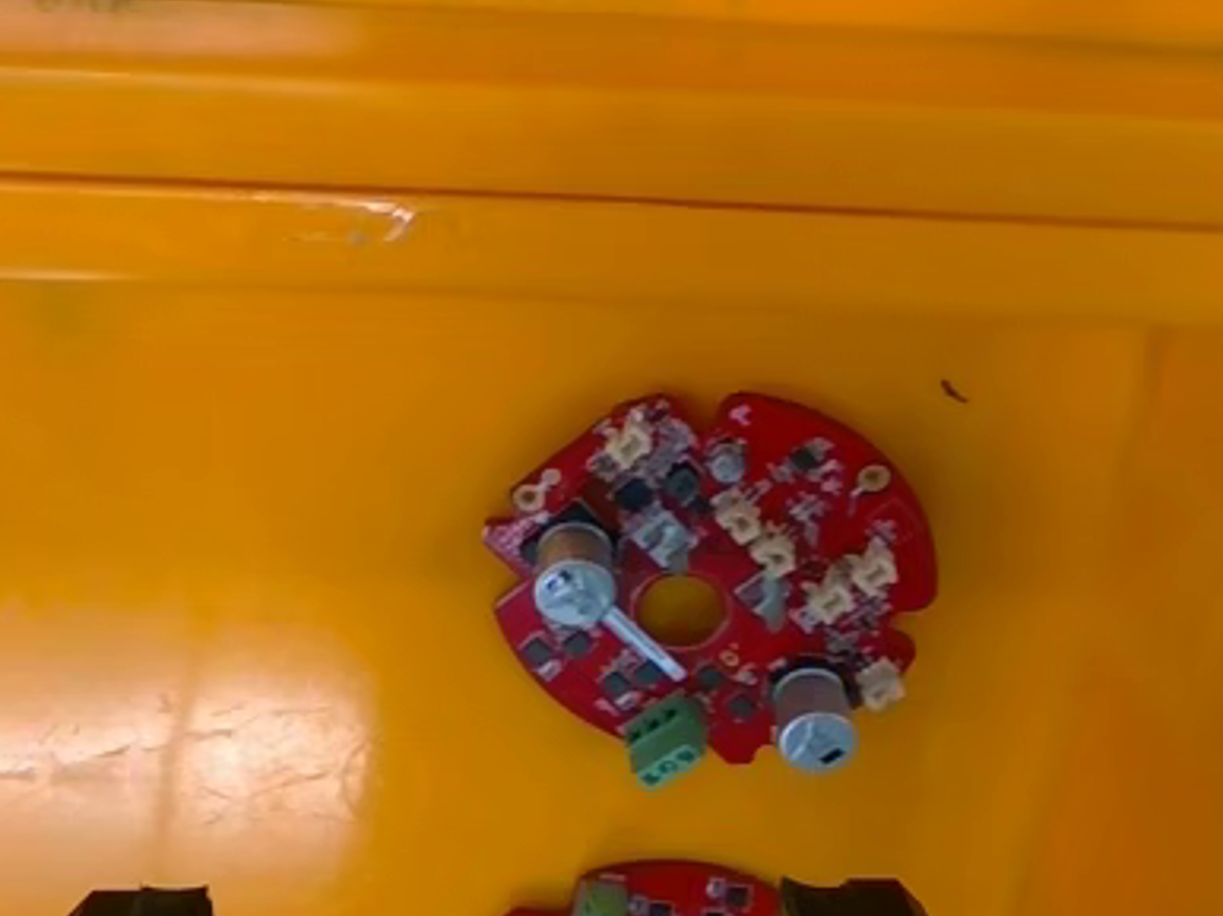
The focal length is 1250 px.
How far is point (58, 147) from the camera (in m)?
0.172
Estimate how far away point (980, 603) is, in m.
0.278
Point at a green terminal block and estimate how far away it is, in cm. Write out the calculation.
Position in the image: (670, 736)
Edge pixels: (631, 762), (701, 719)
Span in the image = √((701 − 631)² + (762 − 719)²) = 82 px
True span ≈ 1.8 cm
Depth = focal length × true span ÷ span in the image = 1250 × 1.8 ÷ 82 = 27.4 cm
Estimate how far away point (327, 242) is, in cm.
17.8
